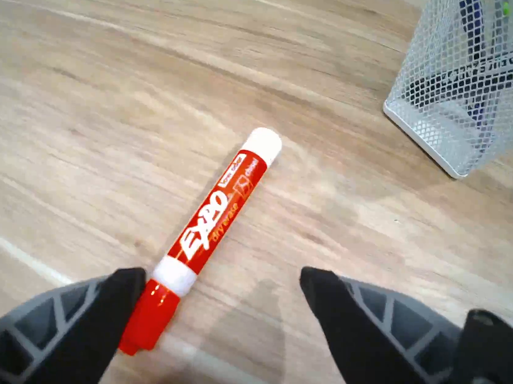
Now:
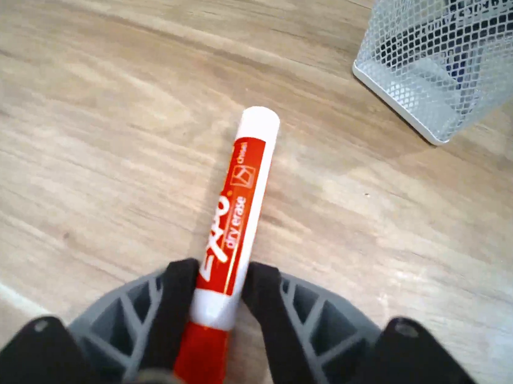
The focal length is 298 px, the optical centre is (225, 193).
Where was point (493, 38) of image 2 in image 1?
[509, 89]
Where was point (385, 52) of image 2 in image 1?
[413, 94]
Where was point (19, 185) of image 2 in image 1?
[92, 197]
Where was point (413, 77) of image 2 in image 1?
[438, 118]
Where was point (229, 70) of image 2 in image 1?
[275, 105]
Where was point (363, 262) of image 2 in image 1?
[392, 279]
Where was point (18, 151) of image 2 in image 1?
[91, 167]
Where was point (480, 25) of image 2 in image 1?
[498, 78]
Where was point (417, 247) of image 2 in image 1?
[438, 268]
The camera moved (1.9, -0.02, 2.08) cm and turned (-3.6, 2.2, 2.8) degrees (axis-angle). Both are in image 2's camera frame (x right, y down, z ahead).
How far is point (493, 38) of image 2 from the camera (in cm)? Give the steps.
In image 1: (509, 89)
Lens distortion: too large to triangulate
Depth by eye ~ 9.5 cm
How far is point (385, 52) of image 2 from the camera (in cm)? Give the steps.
In image 1: (413, 94)
Lens distortion: too large to triangulate
Depth by eye ~ 14.7 cm
